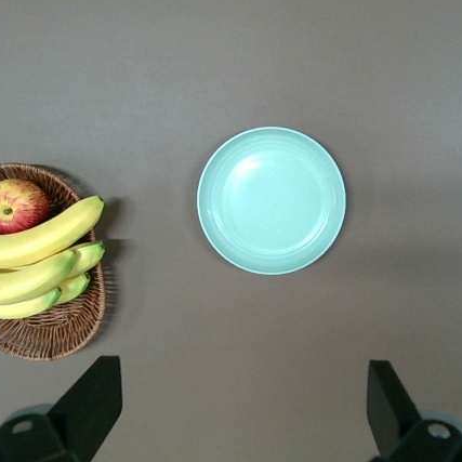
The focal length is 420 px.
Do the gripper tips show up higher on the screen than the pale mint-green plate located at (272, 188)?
no
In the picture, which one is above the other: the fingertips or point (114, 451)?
the fingertips
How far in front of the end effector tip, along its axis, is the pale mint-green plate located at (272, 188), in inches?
17
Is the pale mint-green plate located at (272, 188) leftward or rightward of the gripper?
right
